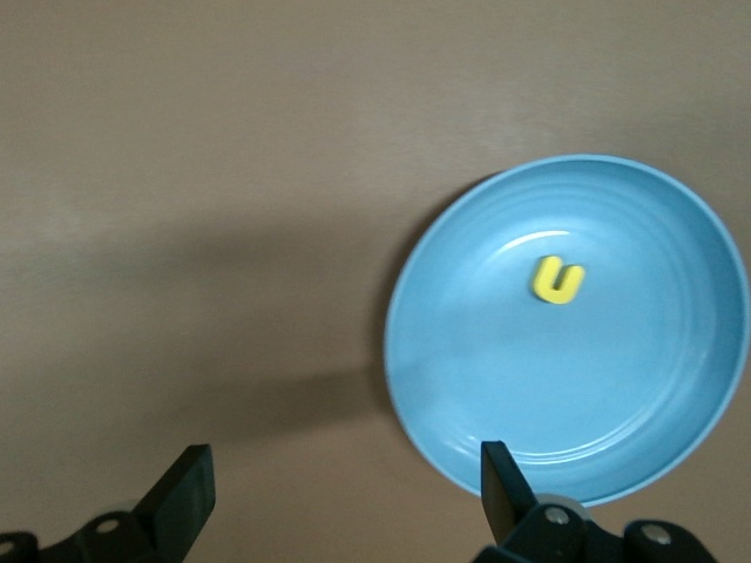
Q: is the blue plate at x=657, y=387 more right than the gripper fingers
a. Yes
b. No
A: a
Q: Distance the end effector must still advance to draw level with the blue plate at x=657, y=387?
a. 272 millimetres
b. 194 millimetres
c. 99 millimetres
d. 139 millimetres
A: c
